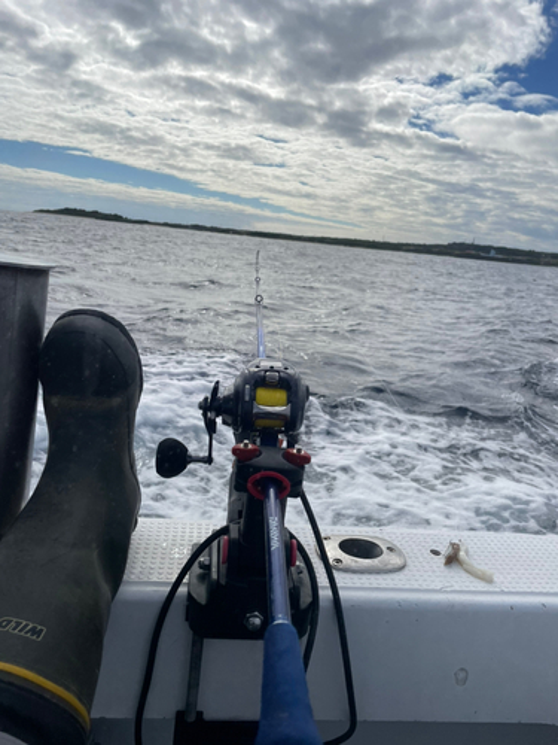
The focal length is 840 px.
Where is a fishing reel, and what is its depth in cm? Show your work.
Position in the image: (246, 413)
Endpoints: (156, 465), (301, 380)
Size in pixels = √((301 − 156)² + (465 − 380)²) = 168 px
Real size ≈ 19.2 cm
Distance from the camera = focal length × real size / size in pixels = 840 × 19.2 / 168 = 96.0 cm
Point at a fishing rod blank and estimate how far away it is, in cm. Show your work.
Position in the image: (259, 313)
Endpoints: (258, 252), (261, 358)
Size in pixels = √((261 − 258)² + (358 − 252)²) = 106 px
Real size ≈ 24.6 cm
Distance from the camera = focal length × real size / size in pixels = 840 × 24.6 / 106 = 194.9 cm
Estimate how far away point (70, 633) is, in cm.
80.7
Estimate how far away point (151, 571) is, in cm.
99.3
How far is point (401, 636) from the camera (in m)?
0.957
